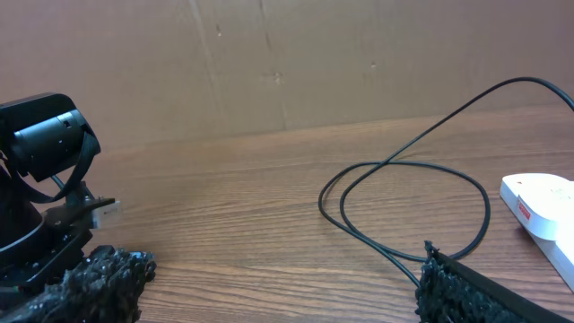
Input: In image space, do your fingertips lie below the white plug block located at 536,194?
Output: yes
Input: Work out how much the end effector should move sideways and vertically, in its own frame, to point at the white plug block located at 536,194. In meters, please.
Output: 0.245 right, 0.076 down
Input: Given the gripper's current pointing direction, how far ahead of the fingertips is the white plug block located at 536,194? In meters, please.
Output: 0.172
